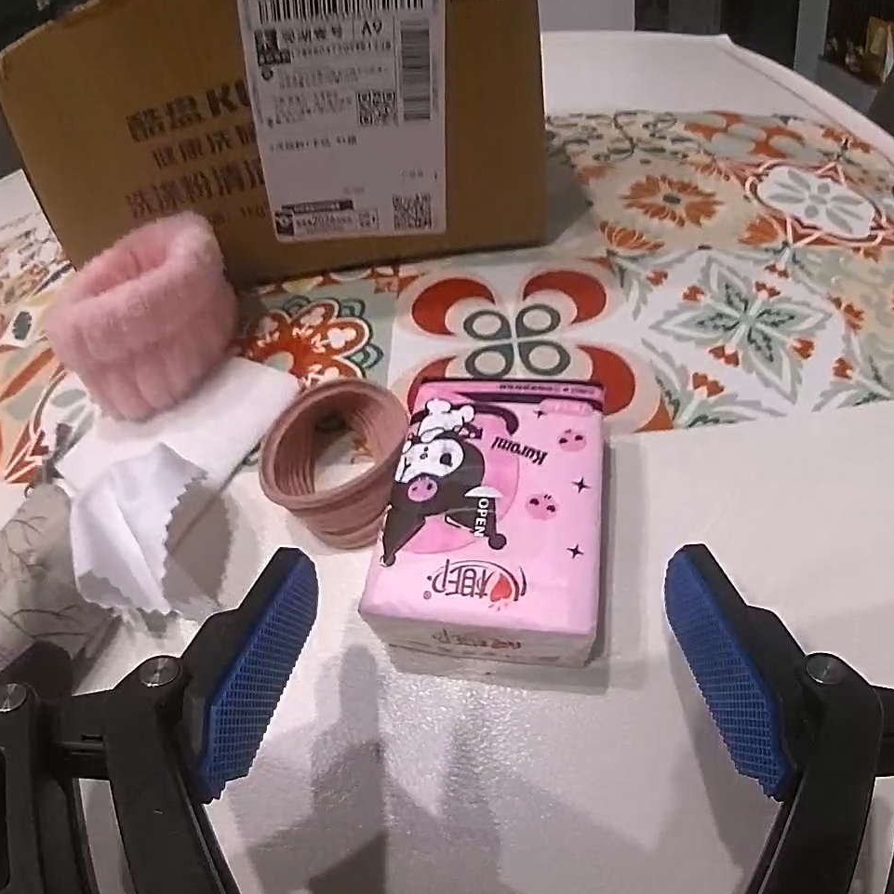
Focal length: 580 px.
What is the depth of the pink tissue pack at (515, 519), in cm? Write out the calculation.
Actual span ≈ 4.8 cm
Endpoints: (387, 511), (600, 525)
Apparent span = sqrt((600 - 387)^2 + (525 - 511)^2) = 213 px
Depth = focal length * actual span / apparent span = 580 * 4.8 / 213 = 13.1 cm
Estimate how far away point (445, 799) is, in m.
0.105
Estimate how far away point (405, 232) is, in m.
0.230
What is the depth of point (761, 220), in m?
0.251
